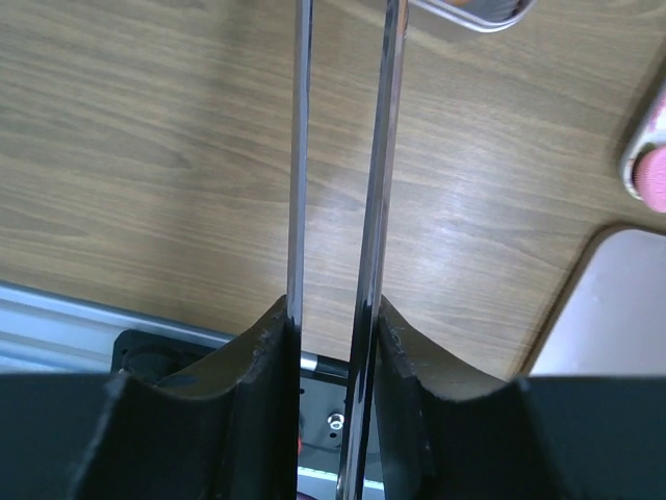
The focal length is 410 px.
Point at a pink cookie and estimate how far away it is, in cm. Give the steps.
Pixel: (650, 171)
Edges: (649, 152), (649, 207)
Apparent span = 207 - 152 = 55 px
Real span ≈ 3.6 cm
Distance from the camera = focal length · real span / apparent span = 410 · 3.6 / 55 = 26.8 cm
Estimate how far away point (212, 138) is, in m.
0.263
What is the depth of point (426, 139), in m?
0.269
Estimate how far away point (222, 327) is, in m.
0.320
